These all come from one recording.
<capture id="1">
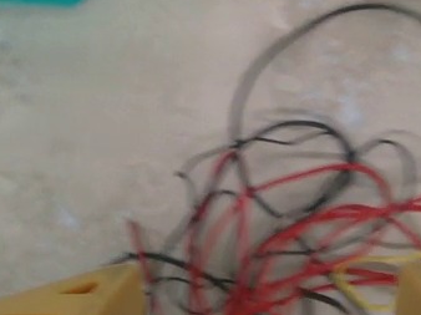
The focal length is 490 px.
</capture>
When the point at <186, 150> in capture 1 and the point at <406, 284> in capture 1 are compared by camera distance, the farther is the point at <186, 150> in capture 1.
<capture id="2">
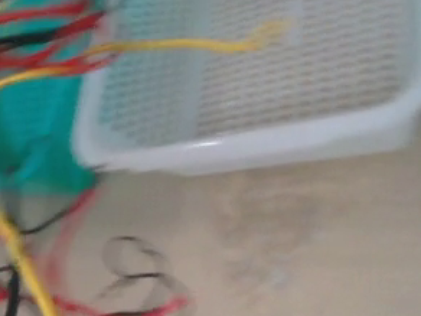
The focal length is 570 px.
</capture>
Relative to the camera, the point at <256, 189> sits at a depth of 46.3 centimetres.
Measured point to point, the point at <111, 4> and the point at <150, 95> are 8.5 centimetres apart.
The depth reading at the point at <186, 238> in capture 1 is 32.6 centimetres.
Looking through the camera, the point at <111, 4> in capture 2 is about 49.4 centimetres away.
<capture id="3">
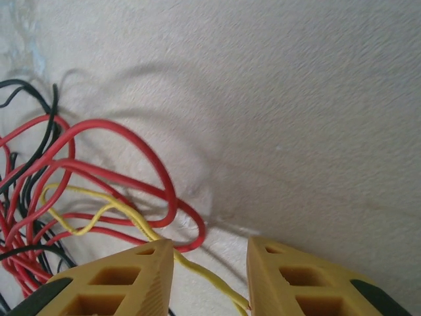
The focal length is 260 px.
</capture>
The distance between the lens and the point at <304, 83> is 7.1 centimetres.
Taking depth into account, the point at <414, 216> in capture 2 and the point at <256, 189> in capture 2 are 12.2 centimetres apart.
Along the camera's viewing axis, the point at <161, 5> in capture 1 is 33.9 centimetres out.
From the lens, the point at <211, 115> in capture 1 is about 31.8 centimetres away.
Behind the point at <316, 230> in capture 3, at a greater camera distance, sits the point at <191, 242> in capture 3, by 3.4 centimetres.
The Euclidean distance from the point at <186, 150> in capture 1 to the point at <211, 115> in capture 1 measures 3.0 centimetres.
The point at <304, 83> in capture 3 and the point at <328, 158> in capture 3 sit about 2.2 centimetres from each other.
